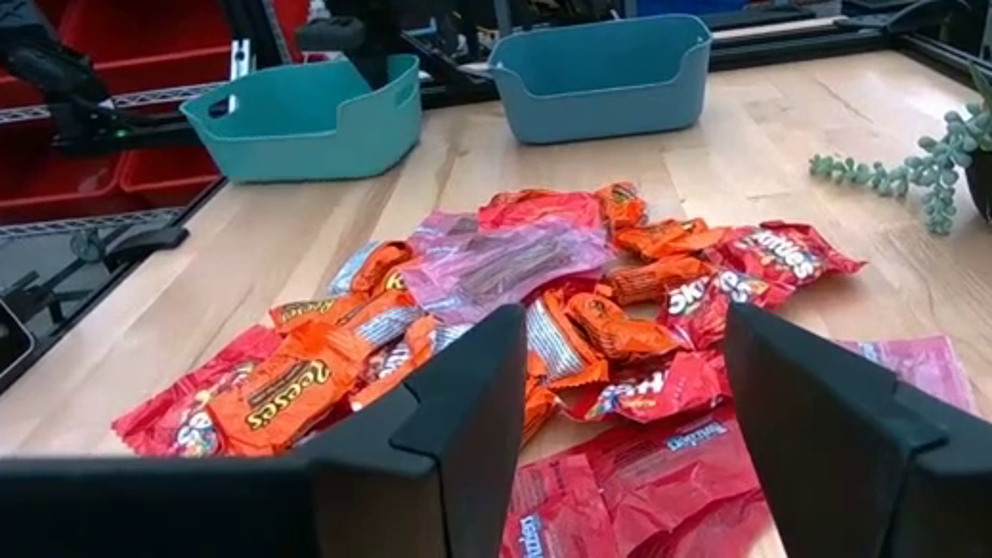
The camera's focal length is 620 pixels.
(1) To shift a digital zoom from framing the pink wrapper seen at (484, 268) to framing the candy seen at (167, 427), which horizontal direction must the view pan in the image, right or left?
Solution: Left.
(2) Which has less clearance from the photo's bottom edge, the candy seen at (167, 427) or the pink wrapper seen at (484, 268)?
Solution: The candy.
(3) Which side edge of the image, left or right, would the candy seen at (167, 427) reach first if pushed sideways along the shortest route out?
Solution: Left.
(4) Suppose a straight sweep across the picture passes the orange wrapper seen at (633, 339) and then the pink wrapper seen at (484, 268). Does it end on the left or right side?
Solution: Left.
